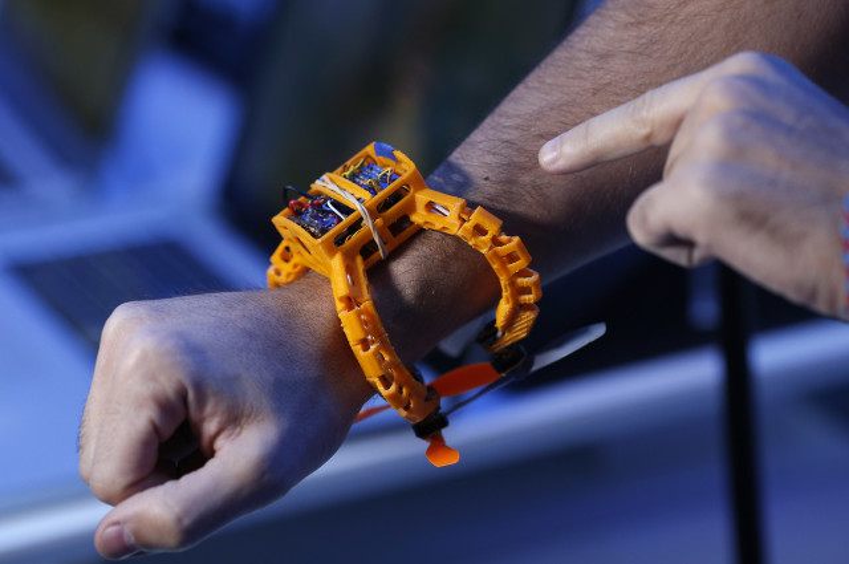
sensor-to-white rubber band seen at (358, 206) distance:
40.6 centimetres.
